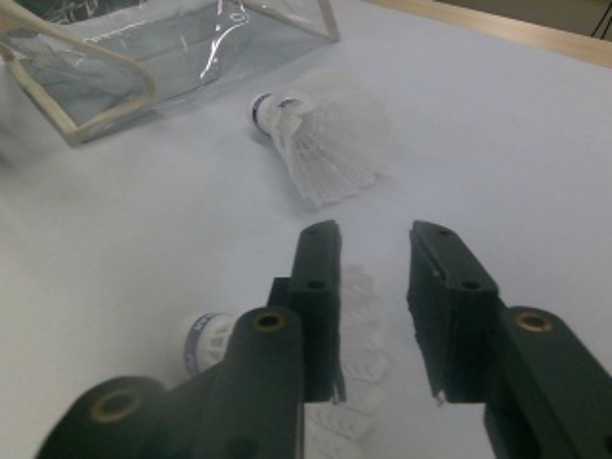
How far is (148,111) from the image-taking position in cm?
33.1

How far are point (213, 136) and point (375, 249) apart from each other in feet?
0.505

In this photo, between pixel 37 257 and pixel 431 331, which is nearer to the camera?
pixel 431 331

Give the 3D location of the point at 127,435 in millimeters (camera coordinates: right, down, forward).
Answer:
(-23, 26, 54)

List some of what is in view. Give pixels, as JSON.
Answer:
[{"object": "cork", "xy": [205, 339]}]

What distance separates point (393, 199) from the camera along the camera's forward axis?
230 millimetres

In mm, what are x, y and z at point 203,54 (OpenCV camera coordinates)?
(-93, -160, 386)

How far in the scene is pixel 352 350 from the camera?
17.2 centimetres

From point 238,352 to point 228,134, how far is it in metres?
0.250

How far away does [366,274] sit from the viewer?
197 millimetres

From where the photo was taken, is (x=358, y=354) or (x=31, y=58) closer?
(x=358, y=354)

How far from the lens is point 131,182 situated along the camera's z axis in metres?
0.270

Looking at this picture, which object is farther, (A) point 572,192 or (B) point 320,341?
(A) point 572,192

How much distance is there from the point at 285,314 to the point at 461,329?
32mm

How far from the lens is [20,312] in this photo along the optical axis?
209 mm

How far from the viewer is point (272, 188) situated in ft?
0.820

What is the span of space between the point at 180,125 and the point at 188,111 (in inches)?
0.71

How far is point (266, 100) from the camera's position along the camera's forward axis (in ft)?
0.889
